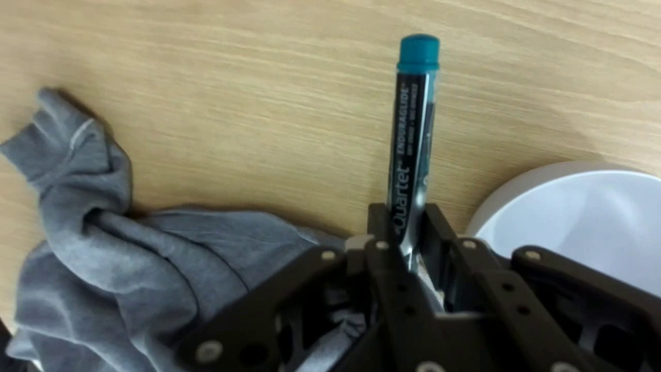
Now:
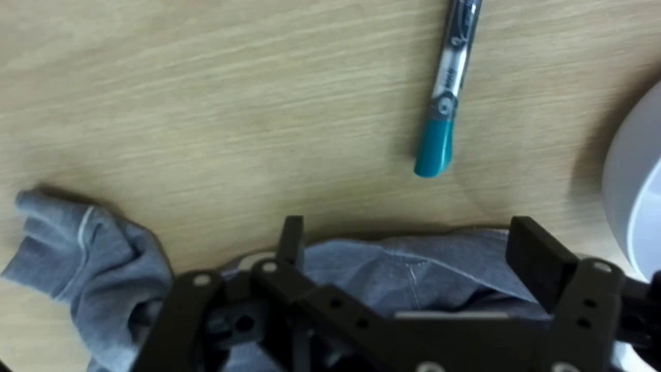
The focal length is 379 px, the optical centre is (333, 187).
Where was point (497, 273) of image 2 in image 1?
hidden
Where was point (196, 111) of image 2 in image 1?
[198, 79]
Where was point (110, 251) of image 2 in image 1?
[92, 158]
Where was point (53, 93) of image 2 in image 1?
[101, 27]
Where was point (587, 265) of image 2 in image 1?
on the gripper
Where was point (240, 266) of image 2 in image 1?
[186, 209]
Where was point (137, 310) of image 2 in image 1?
[94, 212]
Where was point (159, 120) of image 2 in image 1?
[169, 75]
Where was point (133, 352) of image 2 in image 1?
[79, 240]
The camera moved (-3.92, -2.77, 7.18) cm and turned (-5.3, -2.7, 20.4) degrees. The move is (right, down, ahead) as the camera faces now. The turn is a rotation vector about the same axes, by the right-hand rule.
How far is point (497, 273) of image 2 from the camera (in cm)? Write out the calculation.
In image 1: hidden, so can't triangulate
Estimated depth ≈ 25.2 cm
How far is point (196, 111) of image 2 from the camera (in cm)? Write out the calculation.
In image 1: (198, 79)
Lens distortion: small
With the camera's turn undone = (198, 79) rotated by (5.3, 2.7, -20.4) degrees = (179, 95)
Disparity in x = 179 - 196 = -17 px
Pixels from centre = 179 - 333 = -154 px
Depth = (focal length * move right - pixels from centre * move ahead) / disparity = (379 * (-3.92) - (-154) * 7.18) / (-17) = (-1485.68 - (-1105.72)) / (-17) = -379.96 / (-17) = 22.4 cm
